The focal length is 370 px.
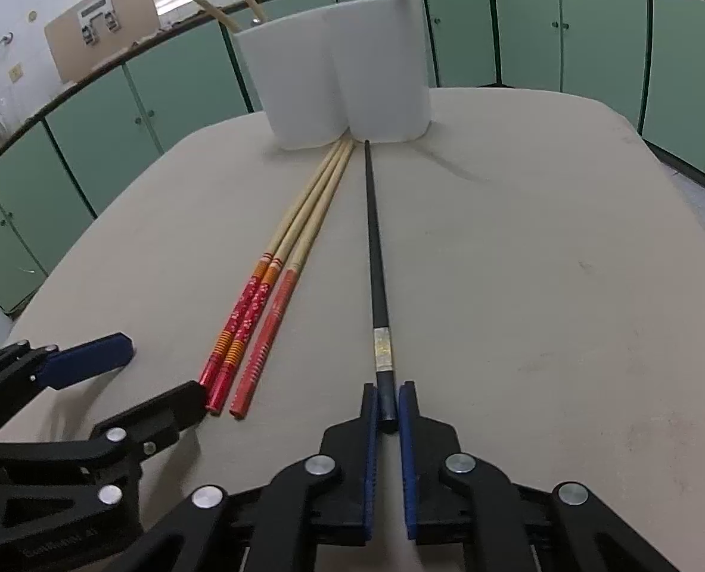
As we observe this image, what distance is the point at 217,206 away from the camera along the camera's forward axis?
27.4cm

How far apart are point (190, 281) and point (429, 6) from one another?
1875 millimetres

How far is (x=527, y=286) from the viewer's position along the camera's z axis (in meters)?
0.146

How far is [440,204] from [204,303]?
0.144m

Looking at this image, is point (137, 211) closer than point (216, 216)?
No

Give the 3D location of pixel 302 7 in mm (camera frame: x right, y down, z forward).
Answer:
(-242, -1176, 1207)

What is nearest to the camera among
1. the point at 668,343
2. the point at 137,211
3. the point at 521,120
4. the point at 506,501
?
the point at 506,501

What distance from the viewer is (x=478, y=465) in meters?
0.072

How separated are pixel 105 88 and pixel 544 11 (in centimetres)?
198.8

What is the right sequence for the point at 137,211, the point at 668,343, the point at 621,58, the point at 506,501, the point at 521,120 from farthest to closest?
1. the point at 621,58
2. the point at 137,211
3. the point at 521,120
4. the point at 668,343
5. the point at 506,501

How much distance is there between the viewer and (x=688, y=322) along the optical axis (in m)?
0.108

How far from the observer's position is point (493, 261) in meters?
0.161

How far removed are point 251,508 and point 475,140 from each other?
0.279 metres

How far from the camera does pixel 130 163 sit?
1353 millimetres

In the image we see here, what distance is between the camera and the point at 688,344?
0.101m

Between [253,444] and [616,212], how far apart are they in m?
0.217

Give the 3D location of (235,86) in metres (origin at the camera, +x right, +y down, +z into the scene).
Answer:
(-0.522, -0.857, 1.353)

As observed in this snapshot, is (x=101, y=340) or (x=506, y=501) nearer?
(x=506, y=501)

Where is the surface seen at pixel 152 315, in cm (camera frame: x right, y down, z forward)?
(-12.0, 1.6, 19.5)

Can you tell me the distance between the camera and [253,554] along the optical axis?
1.93 inches

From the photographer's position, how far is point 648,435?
0.085 metres

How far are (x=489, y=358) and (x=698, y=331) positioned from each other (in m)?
0.099

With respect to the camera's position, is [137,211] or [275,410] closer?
[275,410]
